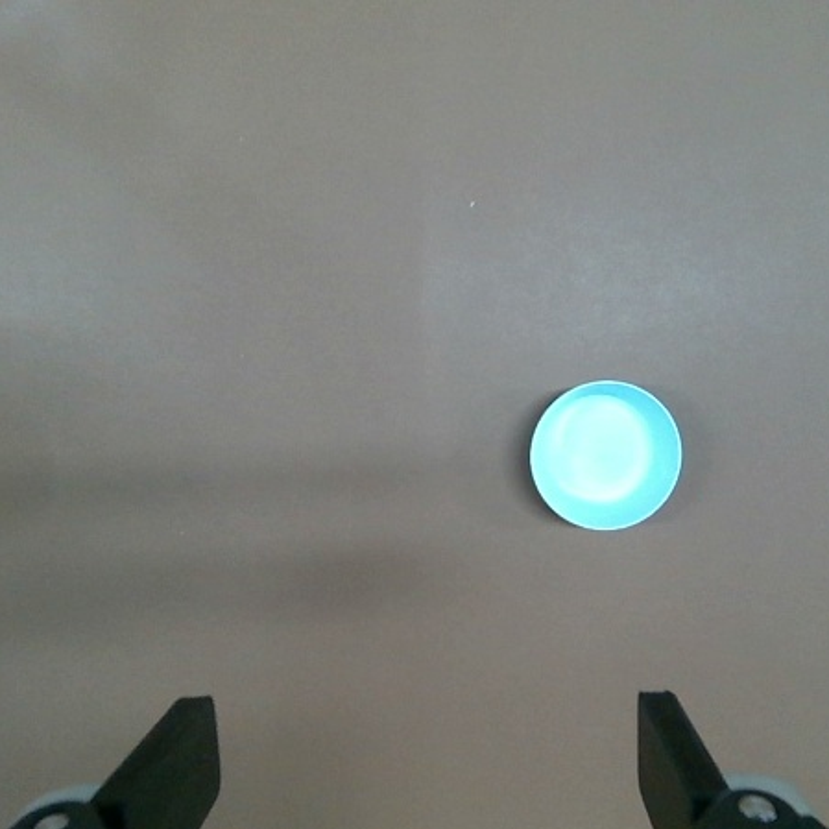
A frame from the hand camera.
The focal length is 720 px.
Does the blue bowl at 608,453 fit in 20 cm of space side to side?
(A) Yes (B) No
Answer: (A) Yes
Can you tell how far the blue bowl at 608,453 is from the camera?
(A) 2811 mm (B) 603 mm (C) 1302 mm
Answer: (B) 603 mm
